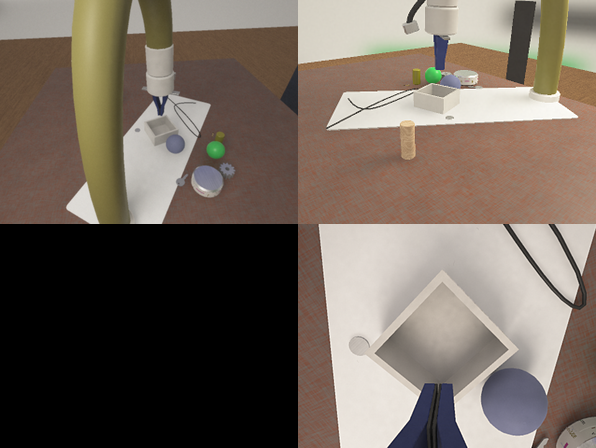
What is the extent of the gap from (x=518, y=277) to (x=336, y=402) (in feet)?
0.800

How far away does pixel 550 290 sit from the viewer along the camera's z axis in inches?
7.44

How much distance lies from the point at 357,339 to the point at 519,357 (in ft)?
0.575

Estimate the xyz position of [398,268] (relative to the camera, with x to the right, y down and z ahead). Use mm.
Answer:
(-45, -64, 186)

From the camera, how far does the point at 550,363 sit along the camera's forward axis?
0.700ft

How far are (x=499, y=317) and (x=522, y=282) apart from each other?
0.131 feet

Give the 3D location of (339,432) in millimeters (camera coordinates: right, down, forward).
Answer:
(-133, 120, 247)

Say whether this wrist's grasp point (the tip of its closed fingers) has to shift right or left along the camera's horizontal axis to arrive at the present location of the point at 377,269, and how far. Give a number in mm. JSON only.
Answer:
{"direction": "left", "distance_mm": 61}

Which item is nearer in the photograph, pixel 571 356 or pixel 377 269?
pixel 377 269

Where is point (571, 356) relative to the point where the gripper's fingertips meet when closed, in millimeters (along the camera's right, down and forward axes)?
(144, -14, 104)

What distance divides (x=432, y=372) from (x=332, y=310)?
12.0cm

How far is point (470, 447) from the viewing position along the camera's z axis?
0.828ft

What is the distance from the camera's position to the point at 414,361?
0.209m

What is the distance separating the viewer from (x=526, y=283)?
187 millimetres

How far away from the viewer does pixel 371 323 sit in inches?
7.98

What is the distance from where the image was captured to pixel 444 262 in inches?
7.20

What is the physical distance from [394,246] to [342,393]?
6.79 inches

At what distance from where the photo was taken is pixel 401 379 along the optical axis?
0.173 meters

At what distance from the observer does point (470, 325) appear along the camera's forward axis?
198 millimetres

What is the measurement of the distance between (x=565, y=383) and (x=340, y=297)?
263mm

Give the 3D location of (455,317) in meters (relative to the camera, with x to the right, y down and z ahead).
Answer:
(0.009, -0.019, 0.196)
